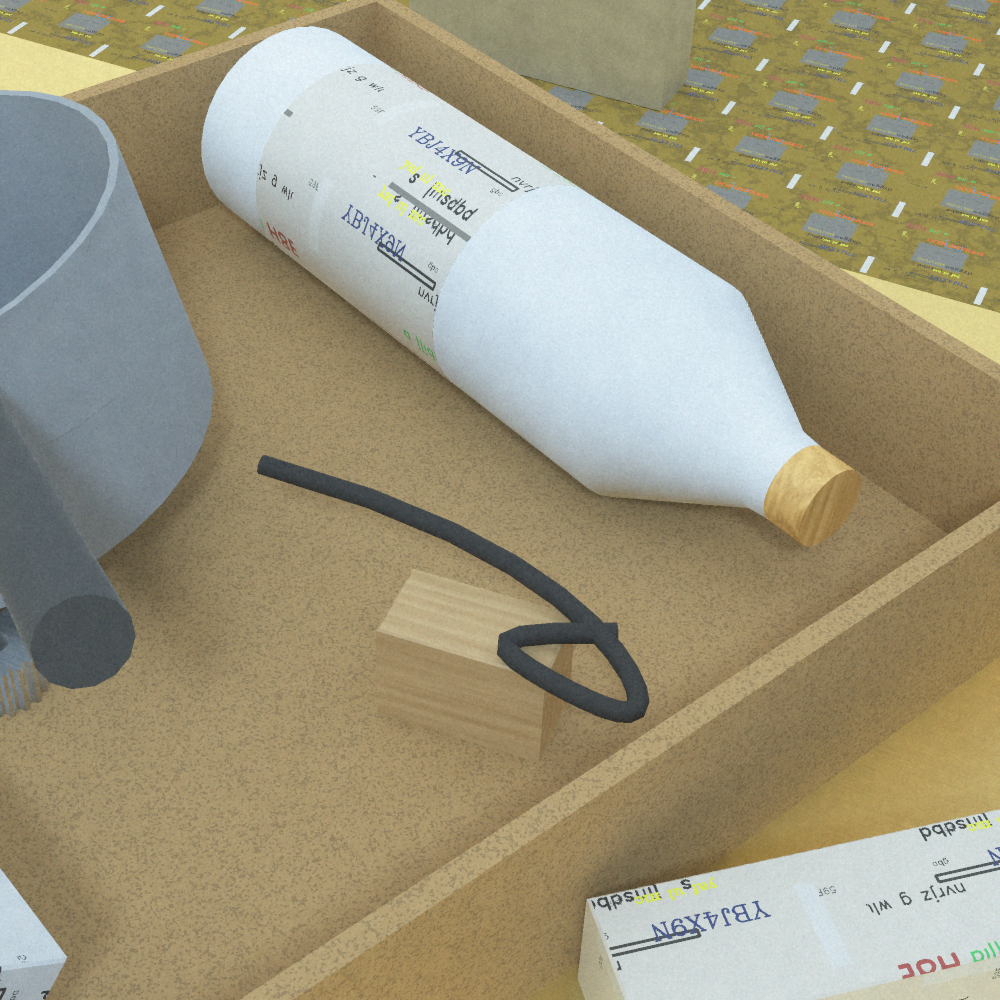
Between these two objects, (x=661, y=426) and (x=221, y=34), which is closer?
(x=661, y=426)

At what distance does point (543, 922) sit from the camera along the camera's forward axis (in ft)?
1.547

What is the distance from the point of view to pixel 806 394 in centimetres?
66.7

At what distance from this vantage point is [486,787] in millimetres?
544

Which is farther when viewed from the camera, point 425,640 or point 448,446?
point 448,446

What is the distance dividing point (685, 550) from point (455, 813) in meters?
0.144

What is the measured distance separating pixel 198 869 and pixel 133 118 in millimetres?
347

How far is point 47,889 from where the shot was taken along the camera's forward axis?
0.510 m

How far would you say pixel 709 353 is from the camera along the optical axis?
0.588 meters

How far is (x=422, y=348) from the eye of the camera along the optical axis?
0.660 meters

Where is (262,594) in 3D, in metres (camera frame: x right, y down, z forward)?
(-0.082, 0.033, 0.604)

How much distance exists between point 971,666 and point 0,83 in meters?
0.557

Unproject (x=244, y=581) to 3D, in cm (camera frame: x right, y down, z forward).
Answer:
(-8.9, 2.8, 60.8)

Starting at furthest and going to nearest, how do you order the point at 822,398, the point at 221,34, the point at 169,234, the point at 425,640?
1. the point at 221,34
2. the point at 169,234
3. the point at 822,398
4. the point at 425,640

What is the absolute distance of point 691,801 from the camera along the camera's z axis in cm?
49.3

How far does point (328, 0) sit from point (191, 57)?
7.665 feet

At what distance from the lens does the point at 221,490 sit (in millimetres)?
643
